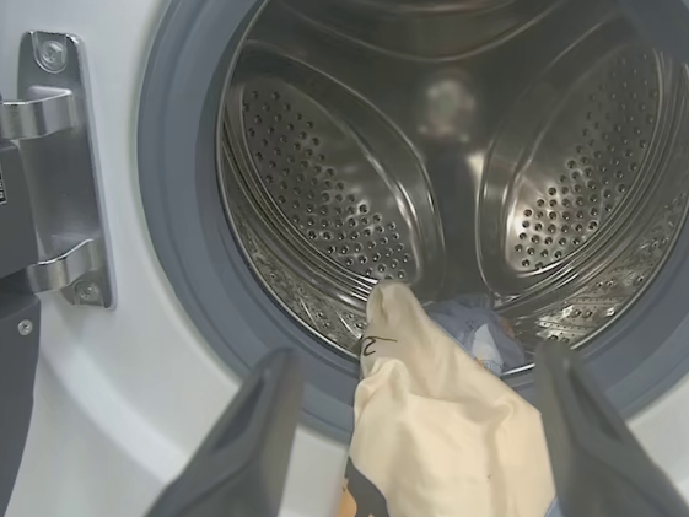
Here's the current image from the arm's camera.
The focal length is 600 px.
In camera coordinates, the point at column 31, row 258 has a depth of 29.5 centimeters.
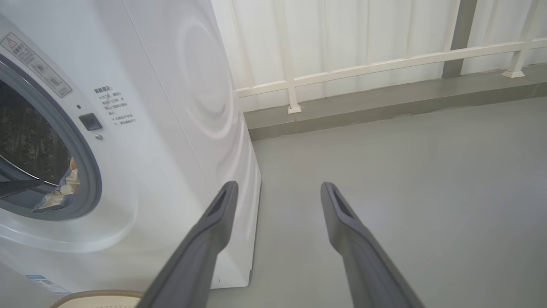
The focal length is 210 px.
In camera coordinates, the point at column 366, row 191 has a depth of 70.0 centimeters.
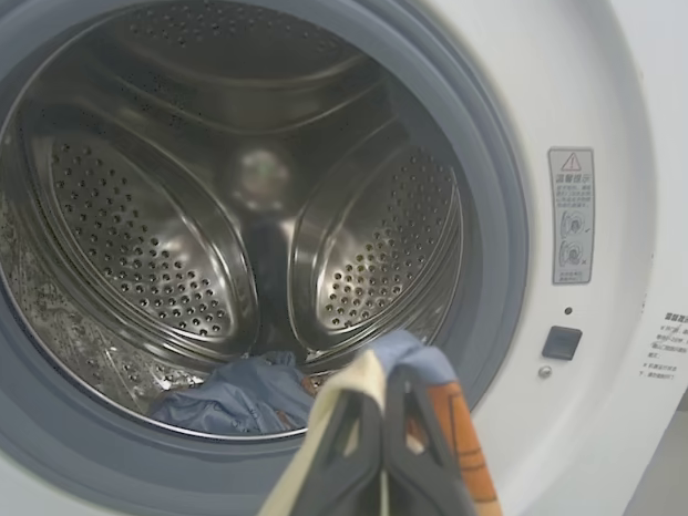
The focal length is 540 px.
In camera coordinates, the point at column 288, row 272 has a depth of 67.7 centimeters.
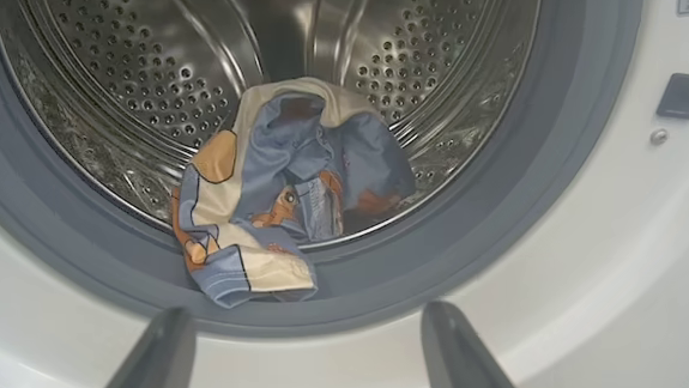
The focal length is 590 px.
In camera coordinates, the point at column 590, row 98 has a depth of 29.5 centimeters.
